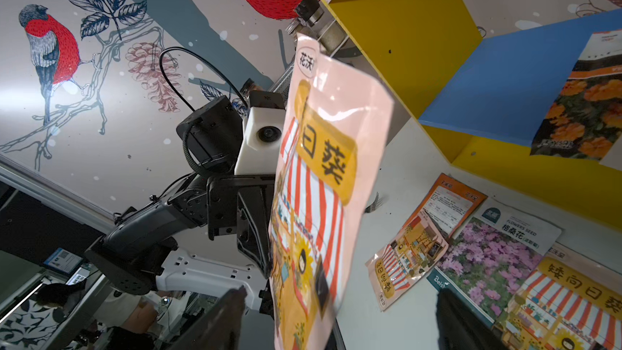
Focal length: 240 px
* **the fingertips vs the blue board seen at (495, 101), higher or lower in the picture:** lower
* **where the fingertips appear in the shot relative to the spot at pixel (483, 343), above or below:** above
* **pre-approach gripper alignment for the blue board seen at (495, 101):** right: 22.9 cm, up: 0.2 cm
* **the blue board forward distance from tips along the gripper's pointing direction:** 29.3 cm
